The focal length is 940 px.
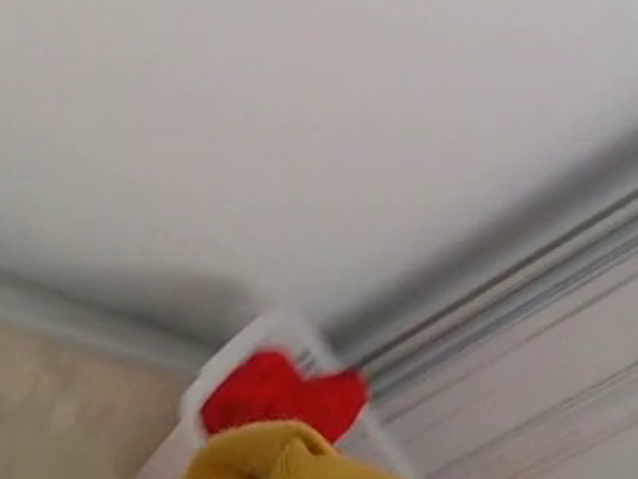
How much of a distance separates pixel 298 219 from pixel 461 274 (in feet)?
0.71

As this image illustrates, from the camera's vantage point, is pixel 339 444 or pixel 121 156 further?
pixel 339 444

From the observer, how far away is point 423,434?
1.00 metres

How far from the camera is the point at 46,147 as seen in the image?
71.2cm

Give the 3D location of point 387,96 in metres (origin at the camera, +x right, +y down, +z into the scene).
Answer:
(0.057, -0.121, 0.789)

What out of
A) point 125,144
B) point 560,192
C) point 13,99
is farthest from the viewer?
point 560,192

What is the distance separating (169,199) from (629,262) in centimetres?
45.1

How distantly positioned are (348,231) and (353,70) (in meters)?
0.23

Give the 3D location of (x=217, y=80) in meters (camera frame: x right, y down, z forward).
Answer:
(-0.079, -0.123, 0.710)

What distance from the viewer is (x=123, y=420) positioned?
0.77m

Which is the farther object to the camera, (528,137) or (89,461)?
(528,137)

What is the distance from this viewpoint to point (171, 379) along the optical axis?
85.6 centimetres

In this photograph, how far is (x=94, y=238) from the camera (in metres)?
0.83

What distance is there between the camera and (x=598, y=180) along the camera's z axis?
96.0 centimetres

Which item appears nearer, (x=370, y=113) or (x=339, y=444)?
(x=370, y=113)

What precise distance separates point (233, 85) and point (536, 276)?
0.41 metres

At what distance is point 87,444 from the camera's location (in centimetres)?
72.1

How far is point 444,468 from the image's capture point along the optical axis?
3.187ft

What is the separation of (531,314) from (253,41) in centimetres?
44.3

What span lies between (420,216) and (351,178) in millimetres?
124

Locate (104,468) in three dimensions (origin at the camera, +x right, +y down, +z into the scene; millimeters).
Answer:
(-165, 174, 721)

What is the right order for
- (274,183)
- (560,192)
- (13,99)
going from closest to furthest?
(13,99)
(274,183)
(560,192)

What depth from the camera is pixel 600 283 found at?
93.6 cm
